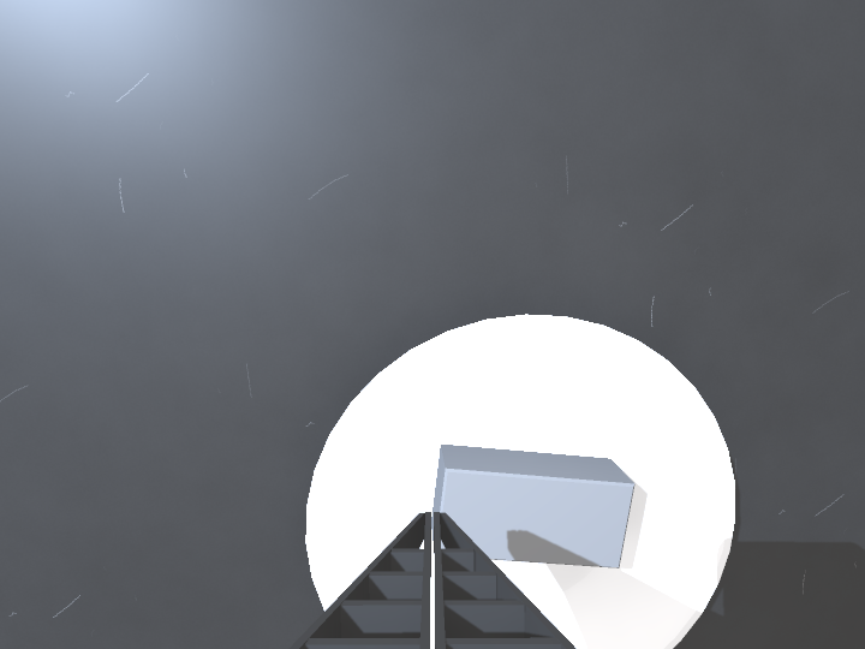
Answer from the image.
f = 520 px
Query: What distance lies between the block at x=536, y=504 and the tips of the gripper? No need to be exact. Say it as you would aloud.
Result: Seven centimetres.
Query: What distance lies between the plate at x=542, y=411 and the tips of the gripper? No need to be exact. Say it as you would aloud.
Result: Nine centimetres.
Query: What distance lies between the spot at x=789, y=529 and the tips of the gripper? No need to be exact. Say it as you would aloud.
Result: Nineteen centimetres.
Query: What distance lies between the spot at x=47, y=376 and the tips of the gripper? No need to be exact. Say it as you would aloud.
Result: Seventeen centimetres.
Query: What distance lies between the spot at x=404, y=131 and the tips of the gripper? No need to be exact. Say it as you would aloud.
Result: Fourteen centimetres.
